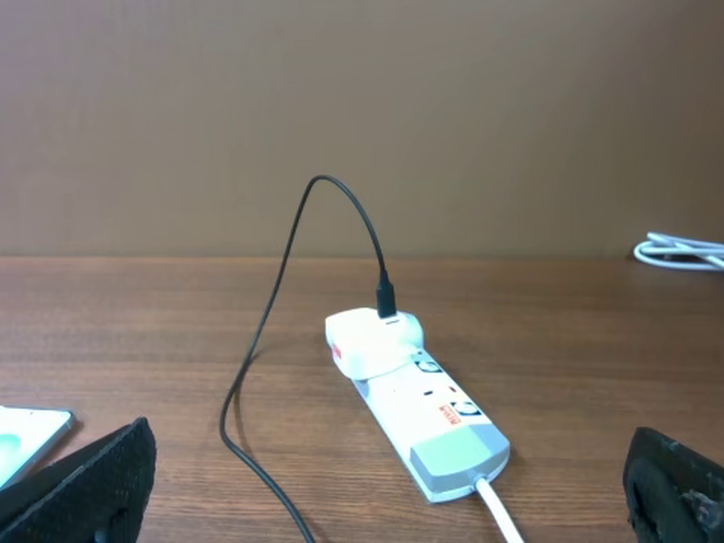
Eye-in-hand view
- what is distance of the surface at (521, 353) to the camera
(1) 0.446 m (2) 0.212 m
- (1) 0.446 m
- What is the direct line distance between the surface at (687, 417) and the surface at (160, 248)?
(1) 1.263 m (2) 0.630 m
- (2) 0.630 m
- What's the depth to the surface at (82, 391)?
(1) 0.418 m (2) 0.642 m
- (1) 0.418 m
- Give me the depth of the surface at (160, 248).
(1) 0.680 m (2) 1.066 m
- (1) 0.680 m
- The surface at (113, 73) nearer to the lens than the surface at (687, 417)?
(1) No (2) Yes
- (1) No
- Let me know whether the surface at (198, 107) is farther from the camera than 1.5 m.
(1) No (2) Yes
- (1) No
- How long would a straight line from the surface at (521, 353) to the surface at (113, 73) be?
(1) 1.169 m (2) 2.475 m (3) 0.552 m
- (3) 0.552 m
